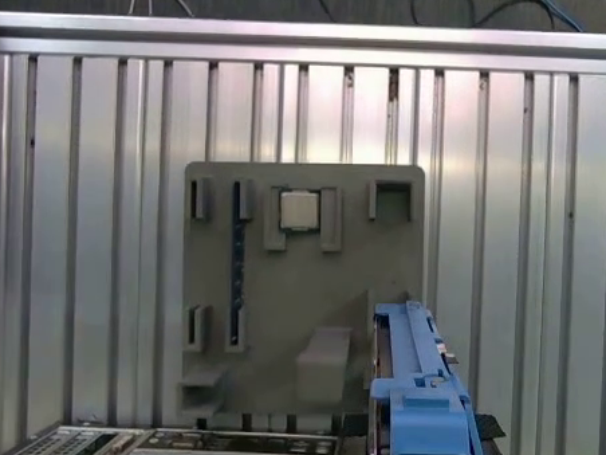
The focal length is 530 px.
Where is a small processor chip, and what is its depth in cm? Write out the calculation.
Position in the image: (299, 211)
Endpoints: (299, 191), (299, 231)
Span in pixels = 231 - 191 = 40 px
Physical span ≈ 3.4 cm
Distance = focal length × physical span / span in pixels = 530 × 3.4 / 40 = 45.0 cm
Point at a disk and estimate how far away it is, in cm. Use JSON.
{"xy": [420, 422], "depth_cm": 12.2}
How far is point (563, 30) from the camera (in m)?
1.322
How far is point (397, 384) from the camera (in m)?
0.152
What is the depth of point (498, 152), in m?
0.471
